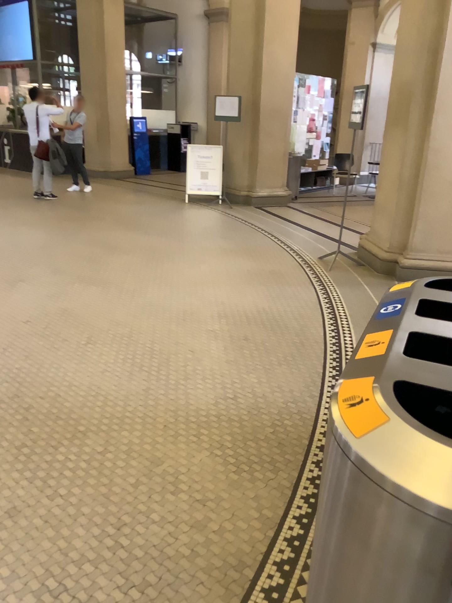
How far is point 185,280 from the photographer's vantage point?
473 centimetres

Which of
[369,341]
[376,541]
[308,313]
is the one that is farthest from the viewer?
[308,313]

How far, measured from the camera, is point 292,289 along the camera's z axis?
4.56 meters

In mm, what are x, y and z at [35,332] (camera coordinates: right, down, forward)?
(-1367, 231, 3553)

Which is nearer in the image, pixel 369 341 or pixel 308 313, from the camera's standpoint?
pixel 369 341

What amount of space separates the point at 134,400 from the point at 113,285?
1.99 metres

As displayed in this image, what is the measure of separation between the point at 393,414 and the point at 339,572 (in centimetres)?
31

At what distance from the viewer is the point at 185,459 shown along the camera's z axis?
2311 mm

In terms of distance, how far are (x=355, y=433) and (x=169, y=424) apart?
1.83m

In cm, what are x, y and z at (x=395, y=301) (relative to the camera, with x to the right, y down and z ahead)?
(49, 1, 146)

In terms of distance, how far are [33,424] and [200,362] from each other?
1086 millimetres

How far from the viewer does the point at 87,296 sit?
4250mm

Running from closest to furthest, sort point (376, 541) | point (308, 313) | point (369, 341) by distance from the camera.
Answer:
point (376, 541) < point (369, 341) < point (308, 313)

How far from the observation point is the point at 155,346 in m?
3.41

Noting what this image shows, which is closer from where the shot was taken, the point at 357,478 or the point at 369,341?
the point at 357,478

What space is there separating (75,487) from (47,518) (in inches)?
7.1

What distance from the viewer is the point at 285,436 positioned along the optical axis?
2.49 meters

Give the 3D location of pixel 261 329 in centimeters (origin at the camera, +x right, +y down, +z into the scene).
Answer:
(26, 22, 372)

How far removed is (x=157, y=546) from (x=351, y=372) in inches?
46.7

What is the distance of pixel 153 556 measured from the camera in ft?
5.88

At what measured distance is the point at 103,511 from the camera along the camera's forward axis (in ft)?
6.50

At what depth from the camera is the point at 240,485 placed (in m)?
2.16

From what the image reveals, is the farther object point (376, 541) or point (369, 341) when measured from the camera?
point (369, 341)
